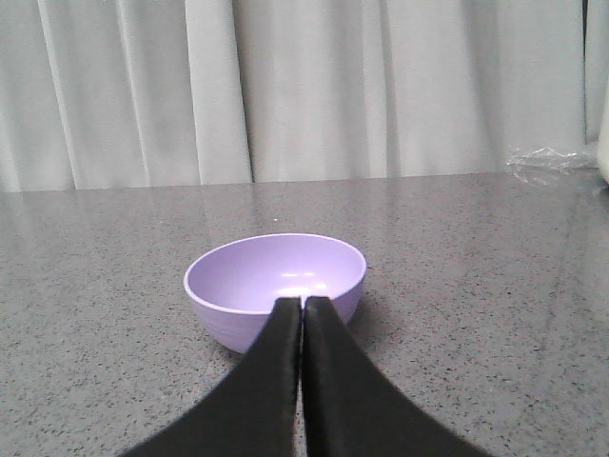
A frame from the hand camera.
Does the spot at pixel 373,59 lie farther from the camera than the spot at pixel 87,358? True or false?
true
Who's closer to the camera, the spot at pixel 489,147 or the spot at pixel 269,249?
The nearer one is the spot at pixel 269,249.
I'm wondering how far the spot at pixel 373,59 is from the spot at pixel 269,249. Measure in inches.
My estimate is 18.9 inches.
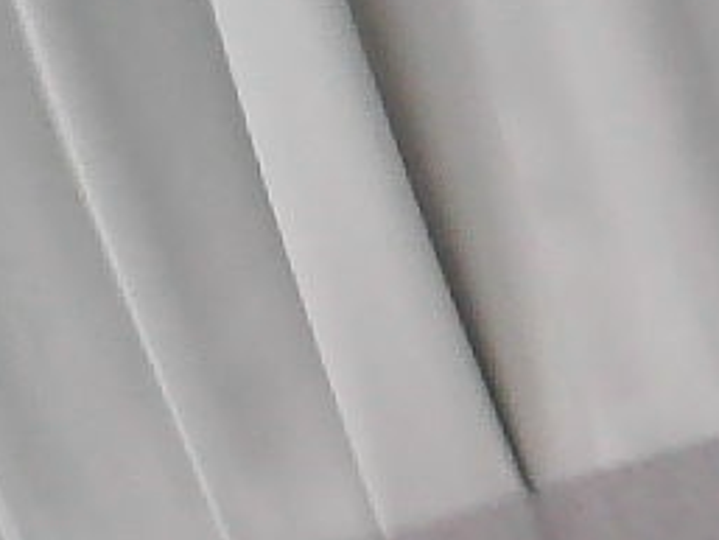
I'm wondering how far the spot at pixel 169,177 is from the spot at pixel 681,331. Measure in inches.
My estimate is 12.0 inches.
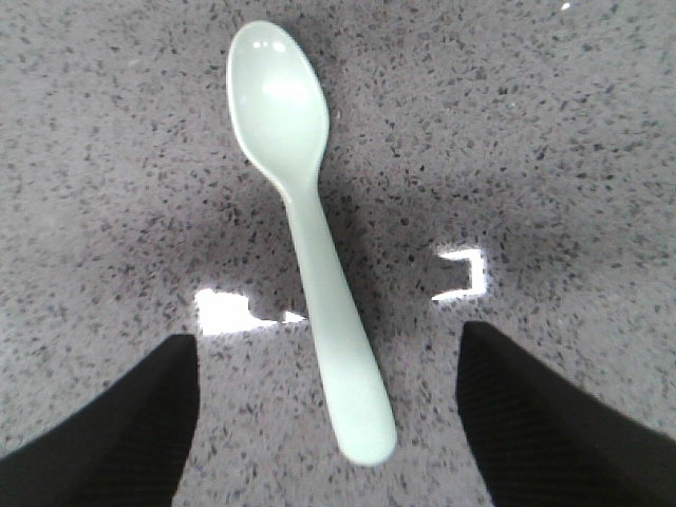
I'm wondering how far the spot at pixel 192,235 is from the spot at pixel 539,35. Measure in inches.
My estimate is 5.4 inches.
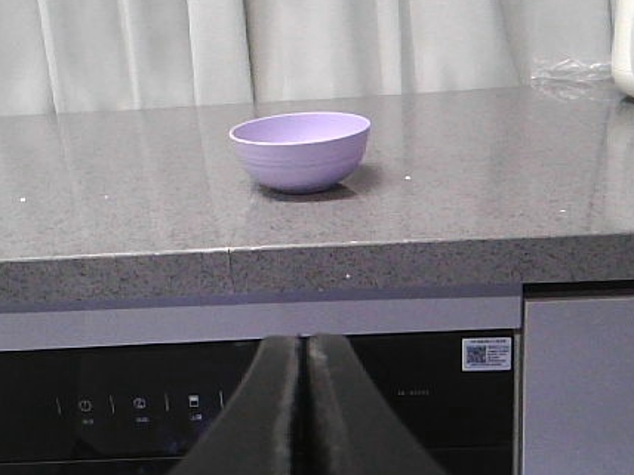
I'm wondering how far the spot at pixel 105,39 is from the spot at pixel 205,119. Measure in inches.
My estimate is 9.5 inches.
